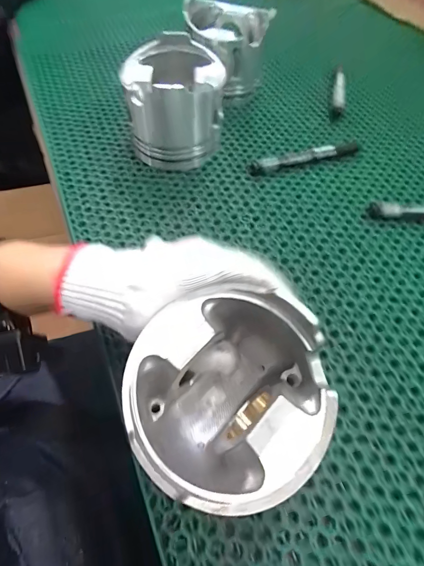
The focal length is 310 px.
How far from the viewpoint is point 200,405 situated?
218 mm

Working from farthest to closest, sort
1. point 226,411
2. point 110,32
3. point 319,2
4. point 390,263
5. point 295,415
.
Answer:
point 319,2
point 110,32
point 390,263
point 226,411
point 295,415

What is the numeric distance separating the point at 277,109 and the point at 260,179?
0.14m

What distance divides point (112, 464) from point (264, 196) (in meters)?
0.39

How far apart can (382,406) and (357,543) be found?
0.09 m

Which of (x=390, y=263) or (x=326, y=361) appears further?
(x=390, y=263)

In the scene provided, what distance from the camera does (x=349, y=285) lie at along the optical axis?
31.0 centimetres

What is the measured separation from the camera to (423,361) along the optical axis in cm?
27.8

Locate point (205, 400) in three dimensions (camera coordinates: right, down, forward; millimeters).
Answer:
(-5, 80, 220)

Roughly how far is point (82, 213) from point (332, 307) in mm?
272

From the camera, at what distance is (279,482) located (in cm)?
15.7

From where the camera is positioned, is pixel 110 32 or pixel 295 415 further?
pixel 110 32

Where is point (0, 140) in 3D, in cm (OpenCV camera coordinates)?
(-49.1, -33.0, 68.6)

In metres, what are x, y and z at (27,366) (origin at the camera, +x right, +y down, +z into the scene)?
(-0.133, 0.060, 0.223)

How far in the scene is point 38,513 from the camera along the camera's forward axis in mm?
266

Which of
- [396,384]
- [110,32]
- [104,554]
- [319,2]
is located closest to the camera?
[396,384]

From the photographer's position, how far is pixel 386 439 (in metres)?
0.25

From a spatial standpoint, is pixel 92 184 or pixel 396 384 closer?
pixel 396 384

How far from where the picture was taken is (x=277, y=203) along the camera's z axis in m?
0.35

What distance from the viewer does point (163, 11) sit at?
534 millimetres

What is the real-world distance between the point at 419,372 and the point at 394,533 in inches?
4.58

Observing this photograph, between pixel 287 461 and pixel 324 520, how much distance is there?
10.1 cm

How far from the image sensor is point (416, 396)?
26.4cm
